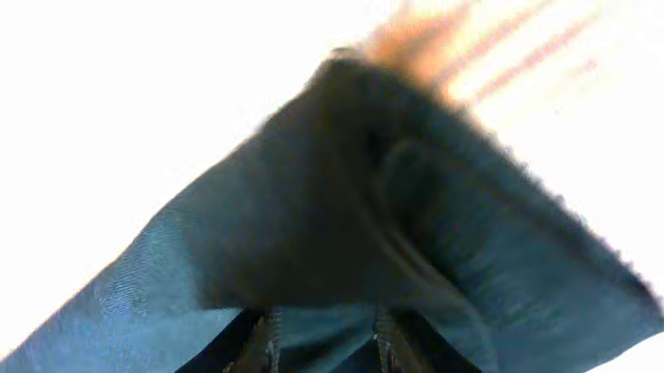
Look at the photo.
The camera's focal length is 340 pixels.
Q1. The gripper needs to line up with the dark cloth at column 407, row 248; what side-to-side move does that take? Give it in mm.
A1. 22 mm right to line up with the dark cloth.

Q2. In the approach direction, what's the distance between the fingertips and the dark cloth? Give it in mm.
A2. 8 mm.

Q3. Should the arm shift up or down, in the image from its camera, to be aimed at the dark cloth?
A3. Up, toward the dark cloth.

